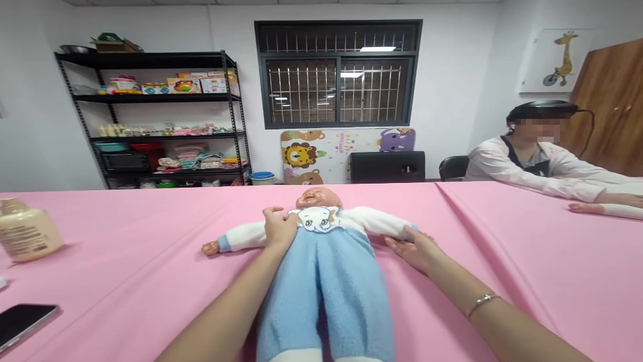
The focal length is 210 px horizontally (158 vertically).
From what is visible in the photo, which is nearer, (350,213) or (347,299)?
(347,299)

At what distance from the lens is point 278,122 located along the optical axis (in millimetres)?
2372

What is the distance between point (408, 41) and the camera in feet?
7.046

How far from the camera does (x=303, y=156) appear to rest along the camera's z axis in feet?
7.620

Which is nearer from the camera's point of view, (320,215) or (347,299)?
(347,299)

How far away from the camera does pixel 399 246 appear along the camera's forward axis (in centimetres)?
45.7

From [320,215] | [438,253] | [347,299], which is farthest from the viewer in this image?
[320,215]

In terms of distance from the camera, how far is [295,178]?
2.448m

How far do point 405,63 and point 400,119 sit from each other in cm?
79.2

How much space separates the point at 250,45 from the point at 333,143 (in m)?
1.551

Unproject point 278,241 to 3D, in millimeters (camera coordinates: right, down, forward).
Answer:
(-72, 133, 362)

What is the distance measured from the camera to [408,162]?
2.494m

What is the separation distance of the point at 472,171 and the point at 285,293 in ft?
4.697

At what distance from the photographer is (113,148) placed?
220.6 centimetres

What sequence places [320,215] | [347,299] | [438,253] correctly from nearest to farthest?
[347,299]
[438,253]
[320,215]

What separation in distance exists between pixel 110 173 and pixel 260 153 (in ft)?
6.090

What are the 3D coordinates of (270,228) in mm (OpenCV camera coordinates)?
(-93, 115, 391)

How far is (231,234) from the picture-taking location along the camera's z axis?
1.514 ft

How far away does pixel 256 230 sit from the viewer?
475 millimetres

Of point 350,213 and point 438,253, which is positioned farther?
point 350,213

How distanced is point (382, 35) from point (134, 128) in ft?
9.807

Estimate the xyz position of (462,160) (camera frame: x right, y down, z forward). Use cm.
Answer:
(86.4, -16.9, 133.5)

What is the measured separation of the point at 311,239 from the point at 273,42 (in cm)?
261.4
